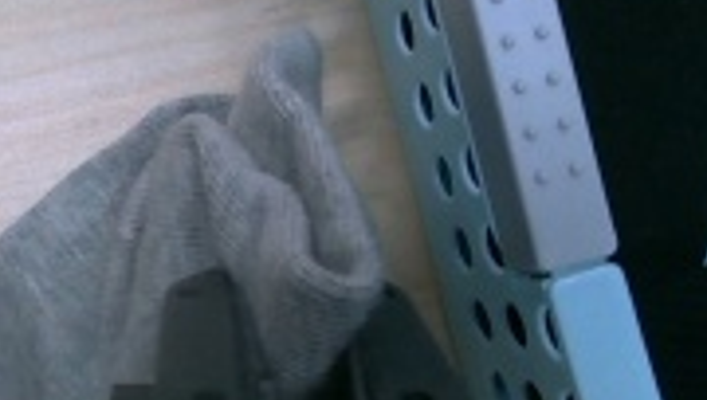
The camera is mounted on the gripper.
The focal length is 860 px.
Query: Given 20 cm, is the spot at x=481, y=170 nearer the camera than that?
Result: yes
Query: Range to the spot at x=465, y=1? Measure in cm. A rough figure will do. Digits only.
Result: 12
Query: What's the as-the-crow-flies distance from the spot at x=559, y=56 to the spot at x=434, y=150? Measure in cm. A rough figure will do. Digits only.
Result: 6
Query: I need to know which of the spot at x=559, y=56 and the spot at x=304, y=358 is farther from the camera.
Result: spot at x=559, y=56
Query: More than 40 cm between the camera and the spot at x=143, y=45?
Result: no
Query: Distance, the spot at x=143, y=45 to the spot at x=304, y=358? Measure in cm. A rough figure will do. Digits only.
Result: 11
